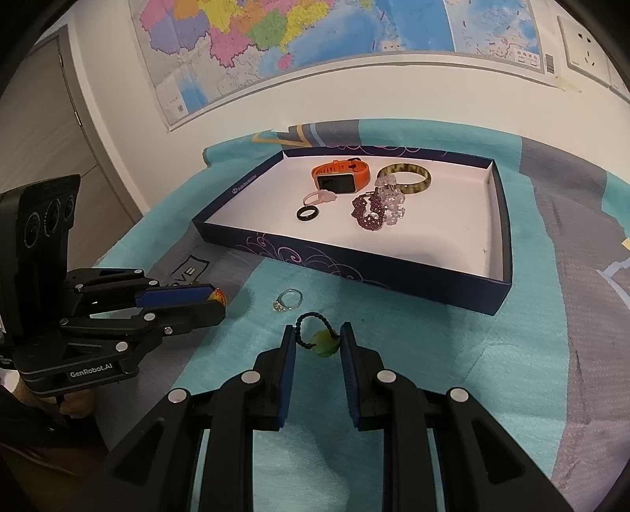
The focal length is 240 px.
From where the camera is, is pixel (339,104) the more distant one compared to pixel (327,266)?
Yes.
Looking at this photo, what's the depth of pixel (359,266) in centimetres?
Maybe 15.5 centimetres.
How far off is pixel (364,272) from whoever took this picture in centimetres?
Maybe 15.8 centimetres.
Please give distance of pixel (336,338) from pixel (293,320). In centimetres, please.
That's roughly 4.9 centimetres.
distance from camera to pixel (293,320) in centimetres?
Around 16.2 centimetres.
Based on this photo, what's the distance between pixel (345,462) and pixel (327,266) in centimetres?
It comes to 12.9 centimetres.
